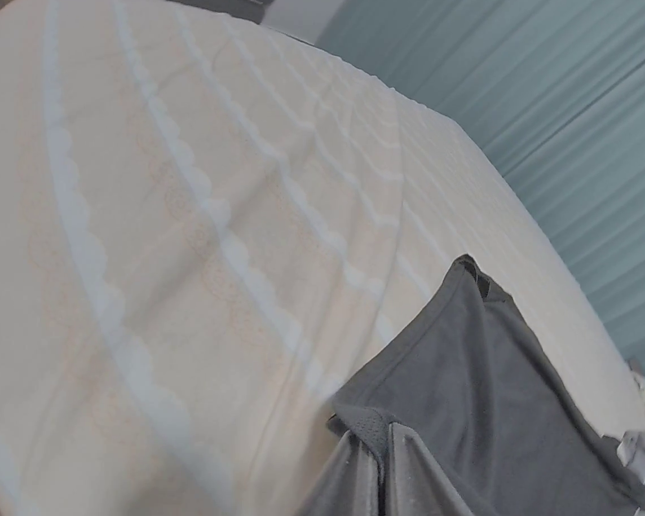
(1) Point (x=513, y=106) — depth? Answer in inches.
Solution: 46.4 in
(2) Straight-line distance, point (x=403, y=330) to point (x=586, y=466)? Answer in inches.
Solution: 13.4 in
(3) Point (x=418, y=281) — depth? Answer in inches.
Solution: 10.0 in
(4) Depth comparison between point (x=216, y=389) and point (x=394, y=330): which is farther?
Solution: point (x=394, y=330)
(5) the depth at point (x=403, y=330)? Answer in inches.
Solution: 8.1 in
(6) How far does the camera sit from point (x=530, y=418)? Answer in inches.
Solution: 8.6 in
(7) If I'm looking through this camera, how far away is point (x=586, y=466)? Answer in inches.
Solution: 8.5 in
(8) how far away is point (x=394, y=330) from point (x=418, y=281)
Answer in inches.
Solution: 2.8 in
